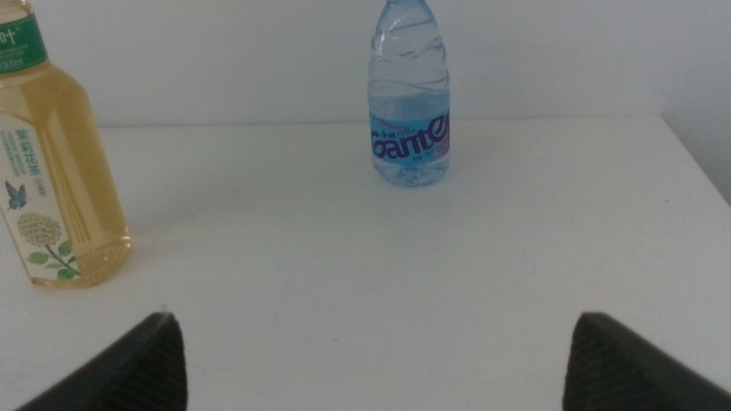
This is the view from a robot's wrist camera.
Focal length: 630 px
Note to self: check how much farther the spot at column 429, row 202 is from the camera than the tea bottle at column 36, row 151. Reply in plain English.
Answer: Something like 132 mm.
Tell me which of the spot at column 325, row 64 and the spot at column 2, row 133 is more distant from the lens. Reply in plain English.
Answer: The spot at column 325, row 64, by depth.
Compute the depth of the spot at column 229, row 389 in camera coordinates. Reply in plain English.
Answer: Somewhere near 338 mm.
